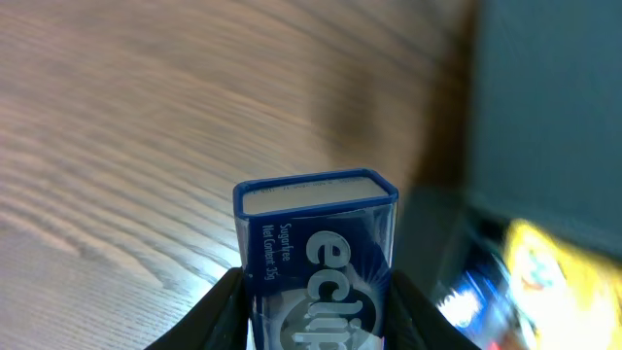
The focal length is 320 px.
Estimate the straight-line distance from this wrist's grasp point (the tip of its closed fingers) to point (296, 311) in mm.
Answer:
16

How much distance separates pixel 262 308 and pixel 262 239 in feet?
0.06

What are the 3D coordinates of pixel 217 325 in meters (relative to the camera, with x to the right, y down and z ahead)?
(-0.020, 0.032, 0.066)

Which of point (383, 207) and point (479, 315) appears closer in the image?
point (383, 207)

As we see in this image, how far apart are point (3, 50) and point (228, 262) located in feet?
0.68

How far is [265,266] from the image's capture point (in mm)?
76

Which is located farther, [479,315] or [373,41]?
[373,41]

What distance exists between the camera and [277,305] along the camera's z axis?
0.08 metres

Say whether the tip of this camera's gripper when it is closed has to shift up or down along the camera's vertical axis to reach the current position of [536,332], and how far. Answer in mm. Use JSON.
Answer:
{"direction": "down", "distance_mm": 43}

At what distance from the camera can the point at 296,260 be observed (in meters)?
0.08

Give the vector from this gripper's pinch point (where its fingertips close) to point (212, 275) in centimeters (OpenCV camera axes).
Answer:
(-6.8, 3.4, 11.7)

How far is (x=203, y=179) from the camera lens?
8.30 inches

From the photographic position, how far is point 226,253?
0.21 meters

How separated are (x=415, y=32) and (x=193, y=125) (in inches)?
6.27

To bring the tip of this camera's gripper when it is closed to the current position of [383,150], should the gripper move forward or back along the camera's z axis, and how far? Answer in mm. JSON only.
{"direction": "forward", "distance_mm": 114}

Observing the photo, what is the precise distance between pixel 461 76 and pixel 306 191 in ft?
0.57

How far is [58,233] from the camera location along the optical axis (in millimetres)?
212

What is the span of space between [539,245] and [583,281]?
27 millimetres

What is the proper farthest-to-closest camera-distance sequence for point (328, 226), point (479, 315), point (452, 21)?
point (452, 21), point (479, 315), point (328, 226)

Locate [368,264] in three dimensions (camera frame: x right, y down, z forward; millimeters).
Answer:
(14, 22, 78)

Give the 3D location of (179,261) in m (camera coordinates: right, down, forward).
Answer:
(-0.091, 0.058, 0.212)

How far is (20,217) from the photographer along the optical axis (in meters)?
0.21

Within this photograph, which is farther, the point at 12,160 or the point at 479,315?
the point at 12,160

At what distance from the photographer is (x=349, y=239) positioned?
75mm

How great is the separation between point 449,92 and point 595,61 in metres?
0.08

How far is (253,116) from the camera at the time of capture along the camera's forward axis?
209 mm

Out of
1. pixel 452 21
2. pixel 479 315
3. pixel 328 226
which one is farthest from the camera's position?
pixel 452 21
